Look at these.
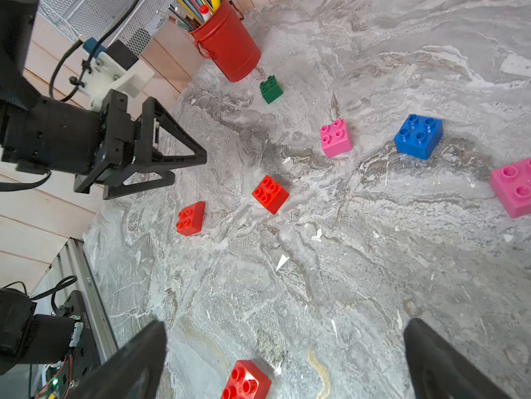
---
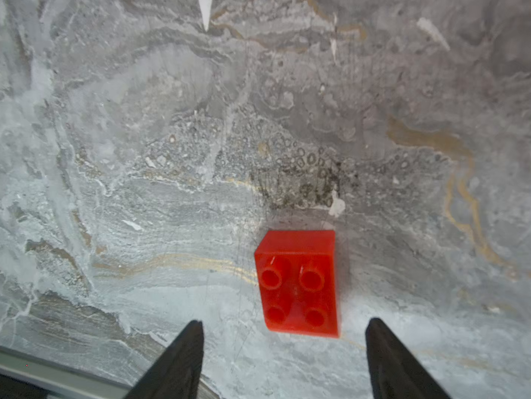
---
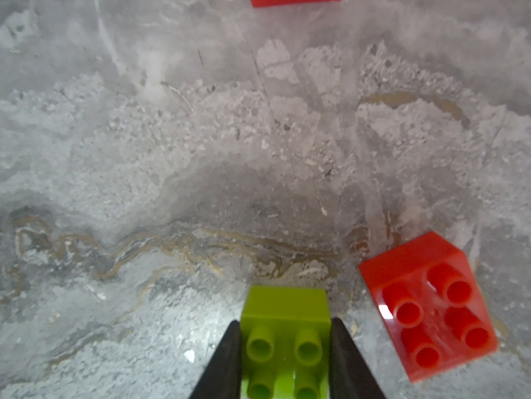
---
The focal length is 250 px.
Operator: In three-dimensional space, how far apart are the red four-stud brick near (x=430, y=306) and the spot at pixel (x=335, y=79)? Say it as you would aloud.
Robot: Eighty-one millimetres
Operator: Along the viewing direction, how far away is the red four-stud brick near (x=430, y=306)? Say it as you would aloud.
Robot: Eighty-one millimetres
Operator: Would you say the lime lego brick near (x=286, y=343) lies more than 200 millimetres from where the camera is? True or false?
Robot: False
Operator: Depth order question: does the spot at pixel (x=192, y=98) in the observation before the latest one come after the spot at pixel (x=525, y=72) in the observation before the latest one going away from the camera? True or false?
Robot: True
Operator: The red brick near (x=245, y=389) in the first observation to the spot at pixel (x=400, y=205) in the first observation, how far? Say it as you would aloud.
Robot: Two hundred twelve millimetres
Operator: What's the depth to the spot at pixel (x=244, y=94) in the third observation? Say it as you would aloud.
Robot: Ninety-five millimetres
